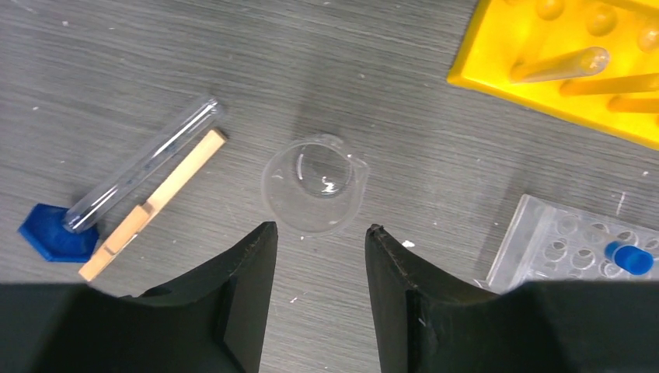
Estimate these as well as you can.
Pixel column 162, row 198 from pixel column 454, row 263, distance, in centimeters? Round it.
24 cm
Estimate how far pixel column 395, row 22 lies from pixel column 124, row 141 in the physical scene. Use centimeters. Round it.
22 cm
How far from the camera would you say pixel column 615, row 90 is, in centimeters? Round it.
17 cm
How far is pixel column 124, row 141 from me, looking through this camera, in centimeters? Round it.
27 cm
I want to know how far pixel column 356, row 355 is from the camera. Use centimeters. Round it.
29 cm
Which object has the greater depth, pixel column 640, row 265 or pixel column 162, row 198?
pixel column 162, row 198
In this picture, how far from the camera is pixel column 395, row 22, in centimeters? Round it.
23 cm
